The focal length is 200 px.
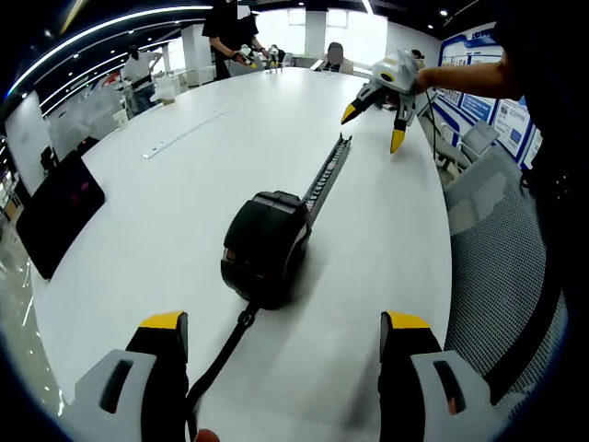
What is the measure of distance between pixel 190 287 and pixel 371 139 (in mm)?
451

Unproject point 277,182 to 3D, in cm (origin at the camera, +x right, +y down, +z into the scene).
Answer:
(-1.8, -6.1, 27.8)

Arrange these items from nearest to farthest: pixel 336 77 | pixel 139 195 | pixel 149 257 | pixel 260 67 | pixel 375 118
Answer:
pixel 149 257 < pixel 139 195 < pixel 375 118 < pixel 336 77 < pixel 260 67

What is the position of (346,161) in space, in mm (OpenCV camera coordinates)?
(100, -112, 323)

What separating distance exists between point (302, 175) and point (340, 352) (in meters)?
0.24

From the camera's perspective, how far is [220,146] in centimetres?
34.9

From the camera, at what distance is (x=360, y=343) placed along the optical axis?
0.15 metres

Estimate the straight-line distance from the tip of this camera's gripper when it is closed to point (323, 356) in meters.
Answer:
0.07

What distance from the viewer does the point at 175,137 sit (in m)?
0.40

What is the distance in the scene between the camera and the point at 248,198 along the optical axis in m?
0.26

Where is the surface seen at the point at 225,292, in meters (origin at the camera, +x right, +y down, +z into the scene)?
(-0.063, 0.066, 0.175)

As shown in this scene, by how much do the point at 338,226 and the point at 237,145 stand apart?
25.2 centimetres

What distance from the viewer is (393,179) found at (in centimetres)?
30.0

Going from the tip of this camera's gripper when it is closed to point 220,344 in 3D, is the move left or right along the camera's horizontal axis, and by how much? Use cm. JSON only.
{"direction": "left", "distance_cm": 6.5}

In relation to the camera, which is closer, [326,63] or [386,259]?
[386,259]

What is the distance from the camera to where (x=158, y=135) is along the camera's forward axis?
418 mm

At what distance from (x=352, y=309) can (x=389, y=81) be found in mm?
364

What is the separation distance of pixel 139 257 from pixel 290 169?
254 millimetres

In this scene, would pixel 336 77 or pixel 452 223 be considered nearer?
pixel 452 223

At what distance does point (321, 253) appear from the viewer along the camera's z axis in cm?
20.7

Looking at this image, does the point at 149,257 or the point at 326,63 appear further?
the point at 326,63

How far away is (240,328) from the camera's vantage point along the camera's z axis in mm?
150

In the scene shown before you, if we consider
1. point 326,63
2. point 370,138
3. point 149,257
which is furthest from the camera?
point 326,63

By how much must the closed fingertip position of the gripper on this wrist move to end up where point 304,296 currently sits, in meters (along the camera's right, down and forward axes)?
(0.010, 0.009, 0.061)

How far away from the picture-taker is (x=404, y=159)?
35.0 cm

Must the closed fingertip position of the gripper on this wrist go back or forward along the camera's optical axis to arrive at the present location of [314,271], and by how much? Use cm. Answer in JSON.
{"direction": "forward", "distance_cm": 7.8}

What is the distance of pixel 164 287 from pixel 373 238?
24.7 centimetres
